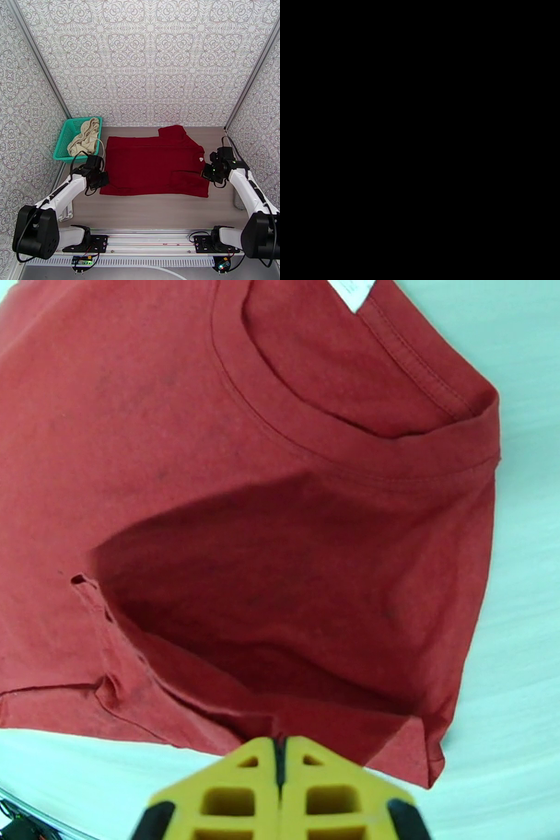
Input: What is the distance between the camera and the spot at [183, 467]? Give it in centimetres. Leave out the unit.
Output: 19.3
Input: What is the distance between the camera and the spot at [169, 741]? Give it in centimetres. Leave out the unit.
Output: 22.6
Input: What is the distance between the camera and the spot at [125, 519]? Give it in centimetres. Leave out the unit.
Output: 21.1
